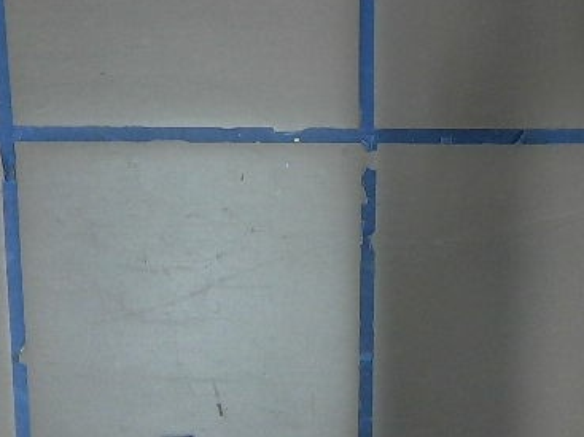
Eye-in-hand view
Query: What distance is pixel (223, 112) from the camera at?
Result: 0.494 metres
Query: Give me the range from the camera to pixel (109, 194).
Result: 0.513 metres
Query: Work out how far pixel (24, 226) is from the camera's viewpoint.
Result: 0.522 metres
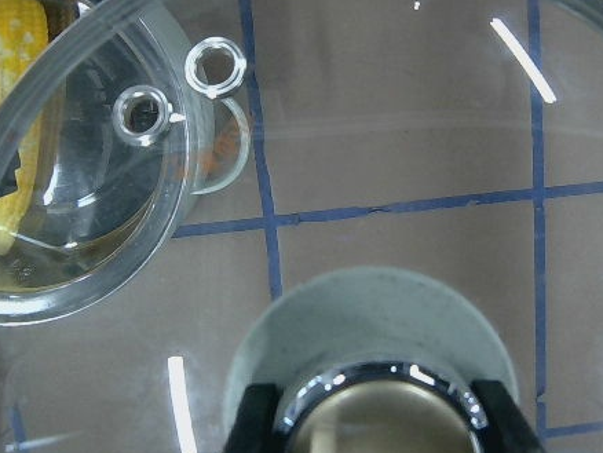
Query: What distance is pixel (496, 380) from the camera at?
Result: 0.150 metres
Query: Give me the range from the camera to pixel (466, 278).
Result: 0.563 metres
Query: Work out how far pixel (435, 420) is from the camera's viewpoint.
Result: 0.127 metres
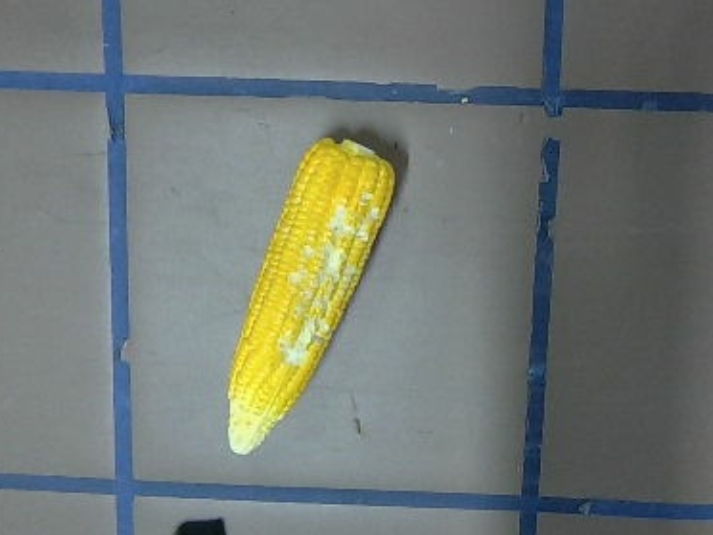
Query: What distance is pixel (480, 415) from the camera at?
Result: 0.528 metres
Query: Give me the range from the camera to pixel (687, 336).
Result: 0.500 metres
Query: Work out how far pixel (244, 29) is from the camera's viewpoint.
Result: 0.479 metres
